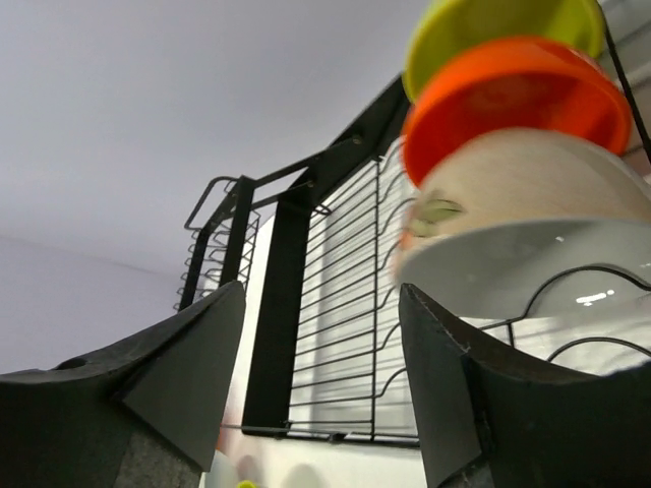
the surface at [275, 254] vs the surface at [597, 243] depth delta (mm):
305
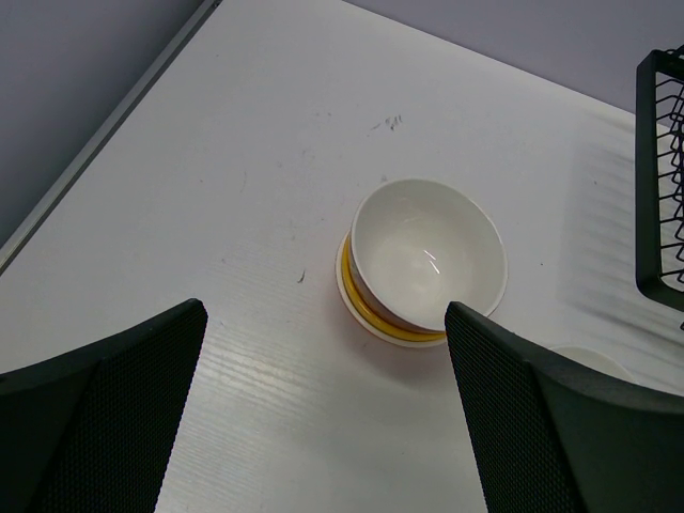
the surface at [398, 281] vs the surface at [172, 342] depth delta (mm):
211
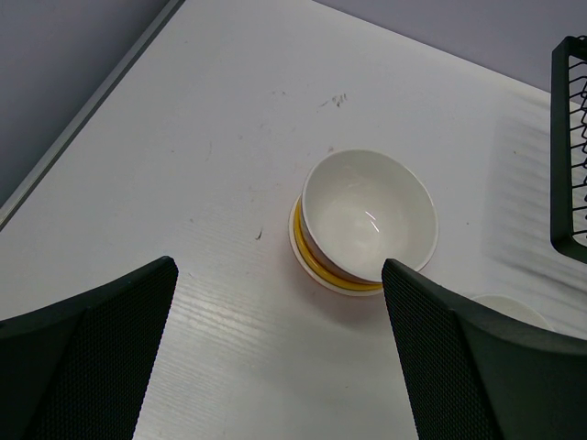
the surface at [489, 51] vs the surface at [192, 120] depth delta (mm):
107
